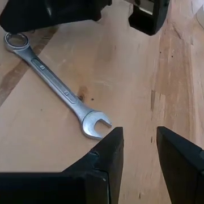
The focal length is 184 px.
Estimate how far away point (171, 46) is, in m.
0.262
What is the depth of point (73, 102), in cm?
15.5
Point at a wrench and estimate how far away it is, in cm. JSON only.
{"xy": [55, 88], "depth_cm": 15.5}
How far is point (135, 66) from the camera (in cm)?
21.0
